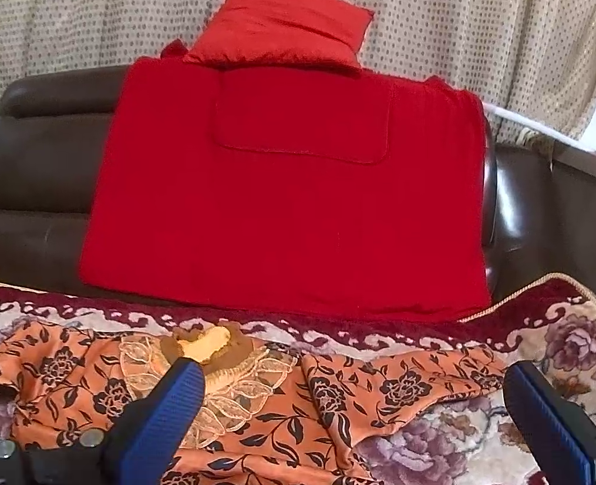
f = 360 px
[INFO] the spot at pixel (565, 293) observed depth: 57.7 cm
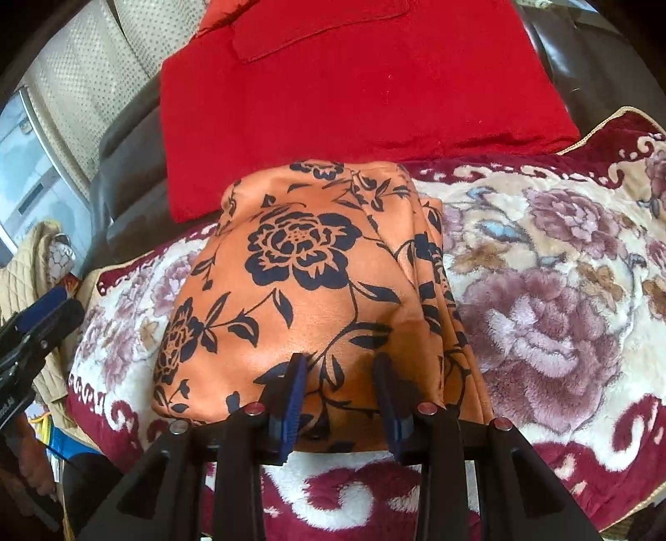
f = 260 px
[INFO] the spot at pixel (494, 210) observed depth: 23.5 cm
